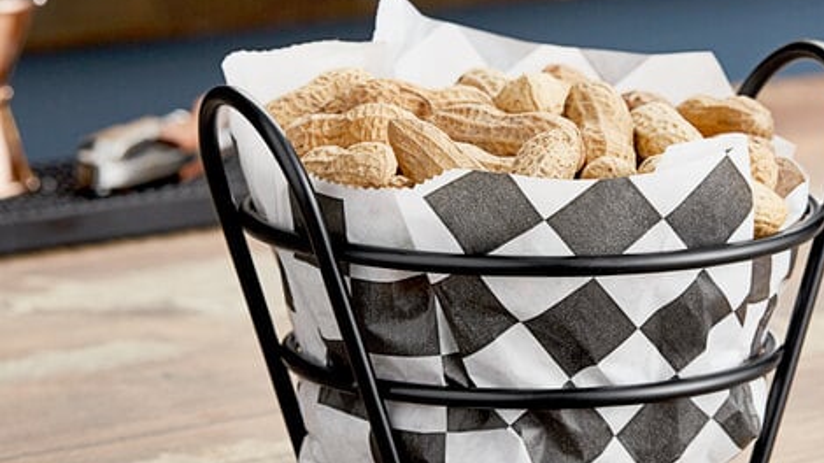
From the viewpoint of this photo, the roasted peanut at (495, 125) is 0.74 m away.
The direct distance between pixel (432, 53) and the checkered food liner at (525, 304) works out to 0.13 m.
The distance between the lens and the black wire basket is 0.69 m.
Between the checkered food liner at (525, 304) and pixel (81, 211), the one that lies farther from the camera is pixel (81, 211).
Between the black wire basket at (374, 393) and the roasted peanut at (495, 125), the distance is 0.08 m.
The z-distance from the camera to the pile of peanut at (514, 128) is 0.73 m.
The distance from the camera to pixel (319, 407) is 0.71 m.
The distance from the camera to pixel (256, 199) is 0.71 m.
